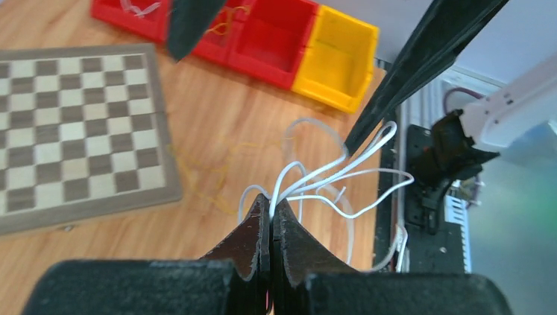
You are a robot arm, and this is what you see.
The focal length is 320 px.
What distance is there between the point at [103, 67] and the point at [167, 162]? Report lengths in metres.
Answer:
0.196 metres
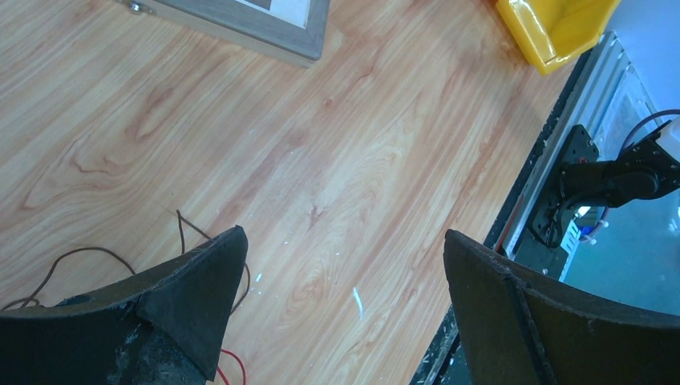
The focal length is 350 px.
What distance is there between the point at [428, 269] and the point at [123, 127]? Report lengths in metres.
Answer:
0.324 metres
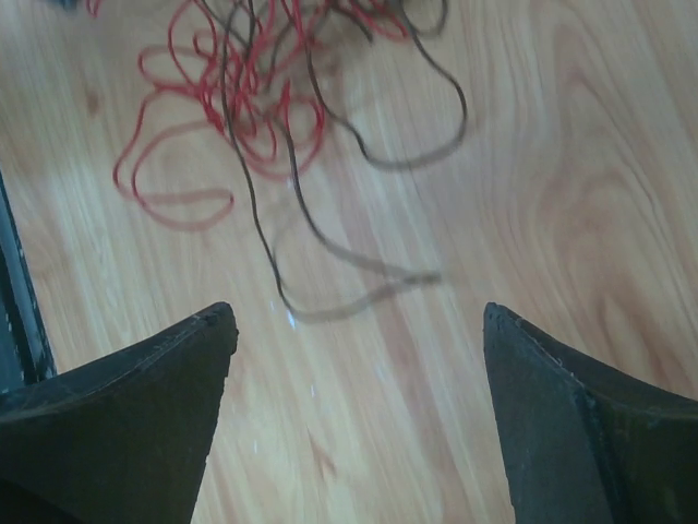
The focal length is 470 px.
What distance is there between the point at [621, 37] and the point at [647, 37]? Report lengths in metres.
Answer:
0.009 metres
